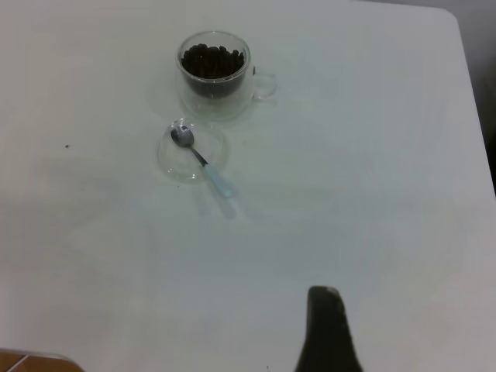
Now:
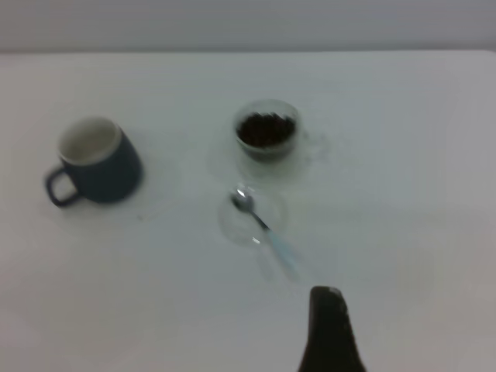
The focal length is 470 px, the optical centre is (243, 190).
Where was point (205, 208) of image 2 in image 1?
[142, 141]
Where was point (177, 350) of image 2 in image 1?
[101, 282]
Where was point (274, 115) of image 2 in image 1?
[221, 47]
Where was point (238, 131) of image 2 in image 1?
[182, 59]
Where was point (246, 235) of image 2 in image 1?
[183, 170]
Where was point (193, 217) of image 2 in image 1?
[128, 148]
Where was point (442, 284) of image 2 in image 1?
[375, 228]
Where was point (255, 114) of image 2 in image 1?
[201, 44]
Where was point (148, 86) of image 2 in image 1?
[87, 8]
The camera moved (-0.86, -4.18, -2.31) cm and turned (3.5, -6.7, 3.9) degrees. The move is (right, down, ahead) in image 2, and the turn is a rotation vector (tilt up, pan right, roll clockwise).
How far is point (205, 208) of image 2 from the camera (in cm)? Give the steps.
In image 1: (142, 141)
Lens distortion: small
Corrected for the turn = (142, 141) rotated by (-3.5, 6.7, -3.9) degrees = (197, 175)
Parallax in y = 175 - 208 = -33 px
Pixels from centre = 175 - 190 = -15 px
Depth = (focal length * move down - pixels from centre * move ahead) / parallax = (470 * (-4.18) - (-15) * (-2.31)) / (-33) = (-1964.6 - 34.65) / (-33) = -1999.25 / (-33) = 60.6 cm
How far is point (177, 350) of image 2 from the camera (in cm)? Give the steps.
In image 1: (101, 282)
Lens distortion: small
Corrected for the turn = (101, 282) rotated by (-3.5, 6.7, -3.9) degrees = (165, 317)
Parallax in y = 317 - 350 = -33 px
Pixels from centre = 317 - 190 = 127 px
Depth = (focal length * move down - pixels from centre * move ahead) / parallax = (470 * (-4.18) - 127 * (-2.31)) / (-33) = (-1964.6 - (-293.37)) / (-33) = -1671.23 / (-33) = 50.6 cm
